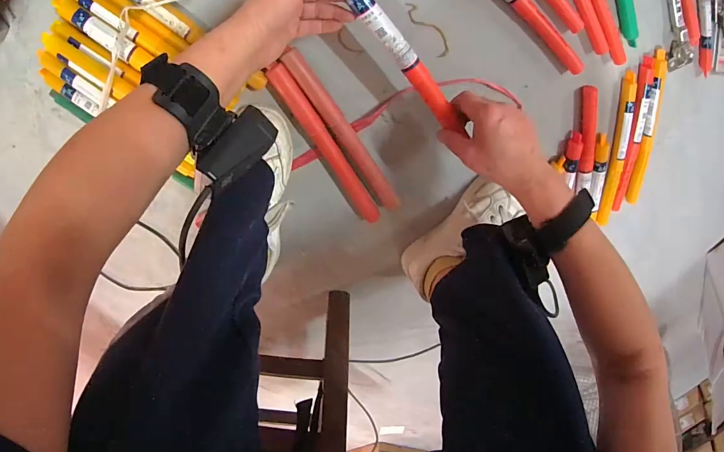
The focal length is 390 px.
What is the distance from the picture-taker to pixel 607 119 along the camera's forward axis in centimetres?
44.0

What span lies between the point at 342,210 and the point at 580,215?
12.29 inches

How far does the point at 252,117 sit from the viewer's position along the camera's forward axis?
261mm

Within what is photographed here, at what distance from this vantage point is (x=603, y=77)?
40.6cm

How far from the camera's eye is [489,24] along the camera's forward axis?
0.362 m

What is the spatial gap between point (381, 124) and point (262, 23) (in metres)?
0.218

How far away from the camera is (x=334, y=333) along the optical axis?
571mm

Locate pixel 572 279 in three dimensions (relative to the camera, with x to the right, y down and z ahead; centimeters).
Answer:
(18.5, 5.1, 30.7)

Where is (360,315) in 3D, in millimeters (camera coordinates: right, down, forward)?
(0, 150, 648)

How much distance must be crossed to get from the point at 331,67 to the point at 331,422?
440 mm

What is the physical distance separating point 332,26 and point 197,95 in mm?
161

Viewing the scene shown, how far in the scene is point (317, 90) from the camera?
39.1 centimetres

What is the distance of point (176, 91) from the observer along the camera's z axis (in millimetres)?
210

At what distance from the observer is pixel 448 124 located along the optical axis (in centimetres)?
38.1

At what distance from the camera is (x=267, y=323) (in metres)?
0.697

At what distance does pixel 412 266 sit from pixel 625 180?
347 mm

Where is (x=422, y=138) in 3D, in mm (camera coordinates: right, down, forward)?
(73, -102, 454)
